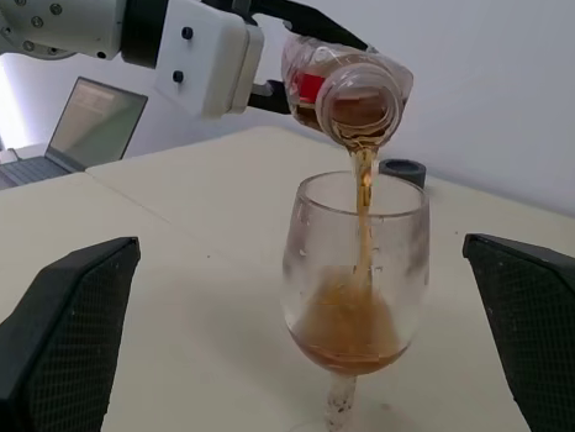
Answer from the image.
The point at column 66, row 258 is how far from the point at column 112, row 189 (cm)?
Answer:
56.9 cm
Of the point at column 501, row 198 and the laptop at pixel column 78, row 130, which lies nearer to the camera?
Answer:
The point at column 501, row 198
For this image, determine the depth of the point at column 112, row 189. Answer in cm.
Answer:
61.7 cm
